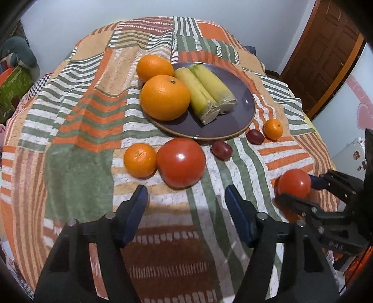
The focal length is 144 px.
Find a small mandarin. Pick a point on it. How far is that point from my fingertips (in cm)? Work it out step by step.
Where the fingertips would meet: at (186, 188), depth ~ 13.1 cm
Small mandarin: at (139, 160), depth ~ 13.7 cm
Forward = object depth - fingertip depth = 13.7 - 13.1 = 0.6 cm
Right of the fingertips ~ -4.7 cm
Down from the fingertips ~ -2.5 cm
Distance = sqrt(forward**2 + right**2 + down**2) = sqrt(0.6**2 + (-4.7)**2 + (-2.5)**2) = 5.4 cm
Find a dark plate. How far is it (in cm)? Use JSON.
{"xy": [242, 117], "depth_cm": 20.9}
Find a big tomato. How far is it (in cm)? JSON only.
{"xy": [181, 162], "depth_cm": 12.4}
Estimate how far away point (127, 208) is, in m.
0.081
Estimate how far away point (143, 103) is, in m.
0.168
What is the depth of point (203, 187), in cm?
15.1
